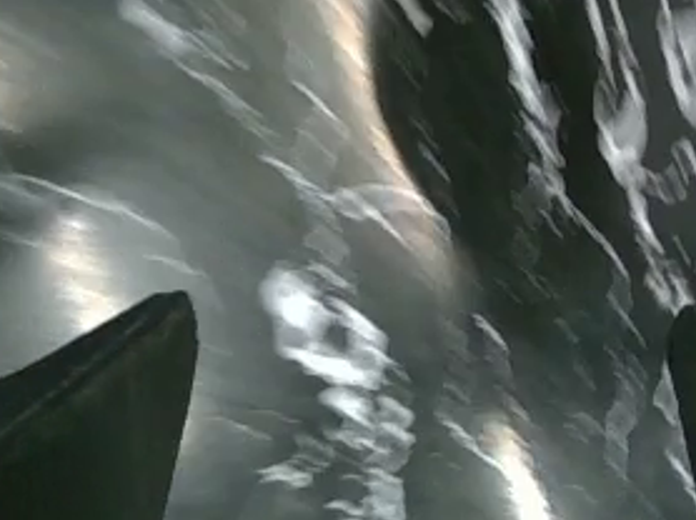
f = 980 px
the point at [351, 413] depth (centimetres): 29.6
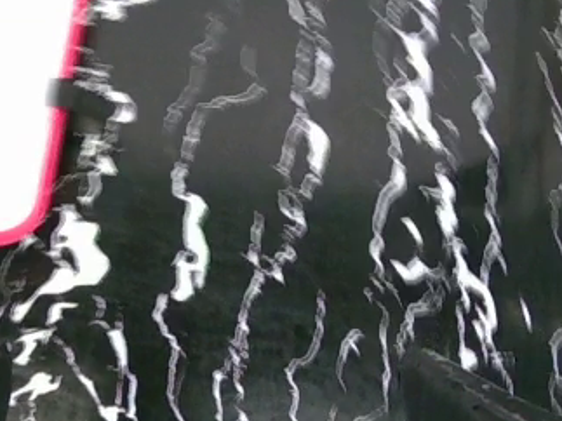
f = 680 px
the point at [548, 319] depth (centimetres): 34.6
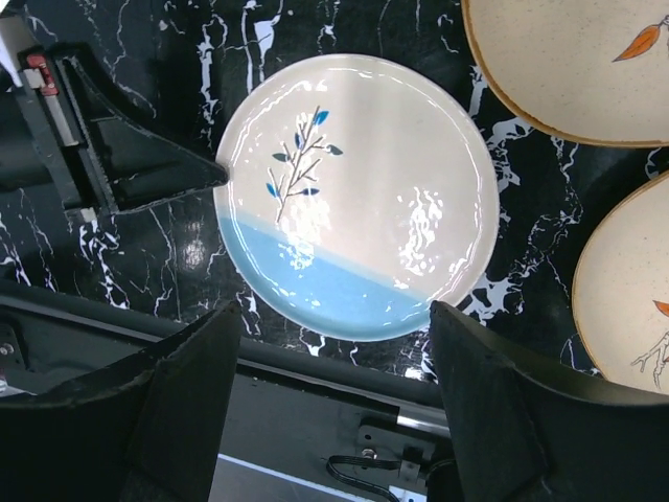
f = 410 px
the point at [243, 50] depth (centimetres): 28.2
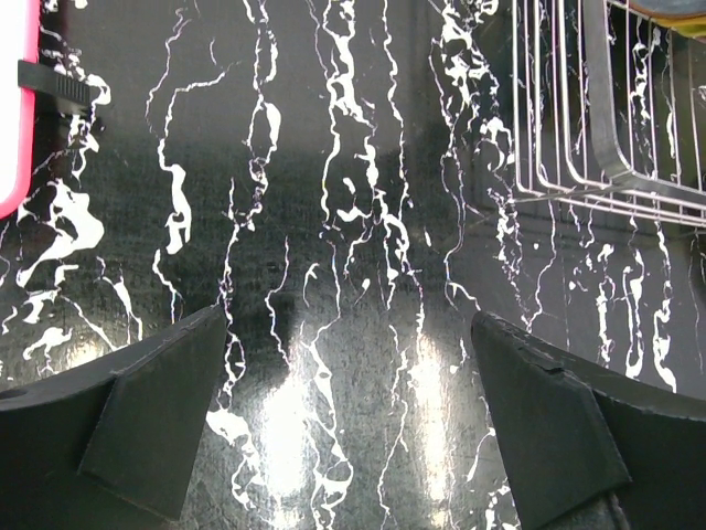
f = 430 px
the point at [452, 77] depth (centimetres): 33.7
